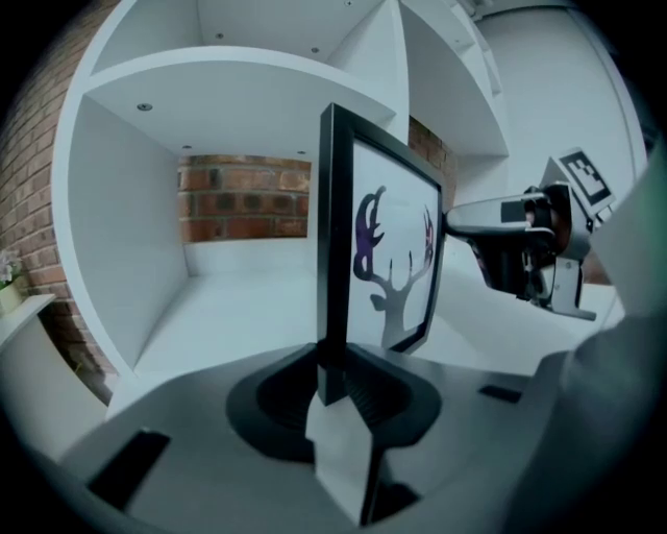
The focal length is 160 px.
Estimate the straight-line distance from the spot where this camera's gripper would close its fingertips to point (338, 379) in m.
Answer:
0.038

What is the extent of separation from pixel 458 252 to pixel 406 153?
74.0 cm

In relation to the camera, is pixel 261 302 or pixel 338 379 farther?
pixel 261 302

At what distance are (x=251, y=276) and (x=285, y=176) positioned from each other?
25.8 cm

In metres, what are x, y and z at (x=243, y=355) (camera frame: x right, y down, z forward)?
(-0.089, 0.090, 0.135)

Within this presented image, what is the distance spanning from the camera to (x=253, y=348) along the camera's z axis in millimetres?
145

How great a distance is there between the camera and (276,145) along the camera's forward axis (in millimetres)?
203

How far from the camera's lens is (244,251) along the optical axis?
0.983 feet

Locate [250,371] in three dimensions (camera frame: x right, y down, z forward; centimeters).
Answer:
(-3.8, 4.9, 6.1)

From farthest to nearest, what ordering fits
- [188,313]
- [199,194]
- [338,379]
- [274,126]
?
[199,194]
[188,313]
[274,126]
[338,379]

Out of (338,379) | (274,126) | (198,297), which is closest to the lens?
(338,379)

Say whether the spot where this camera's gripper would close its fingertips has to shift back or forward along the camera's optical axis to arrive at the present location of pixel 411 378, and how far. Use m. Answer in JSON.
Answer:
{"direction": "back", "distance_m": 0.052}

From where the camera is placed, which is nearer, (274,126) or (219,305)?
(274,126)

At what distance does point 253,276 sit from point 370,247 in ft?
0.841

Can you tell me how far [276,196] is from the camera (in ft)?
1.192

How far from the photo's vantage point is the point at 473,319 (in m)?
0.227

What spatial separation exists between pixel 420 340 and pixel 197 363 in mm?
248

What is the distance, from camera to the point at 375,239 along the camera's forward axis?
11.9 cm

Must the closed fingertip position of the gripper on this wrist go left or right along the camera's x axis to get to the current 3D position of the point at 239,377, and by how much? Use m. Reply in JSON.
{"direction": "left", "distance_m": 0.049}

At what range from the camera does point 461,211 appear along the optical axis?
120 millimetres

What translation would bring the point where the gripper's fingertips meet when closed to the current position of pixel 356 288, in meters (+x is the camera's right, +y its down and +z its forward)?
(0.011, -0.037, 0.007)

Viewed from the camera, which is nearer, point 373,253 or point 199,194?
point 373,253

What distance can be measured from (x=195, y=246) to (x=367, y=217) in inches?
12.77

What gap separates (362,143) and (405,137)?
0.055m

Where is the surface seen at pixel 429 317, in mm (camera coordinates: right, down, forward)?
(122, 63, 171)

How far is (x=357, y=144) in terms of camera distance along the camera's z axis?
10.0 cm

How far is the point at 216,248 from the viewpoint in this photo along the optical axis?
0.890 ft
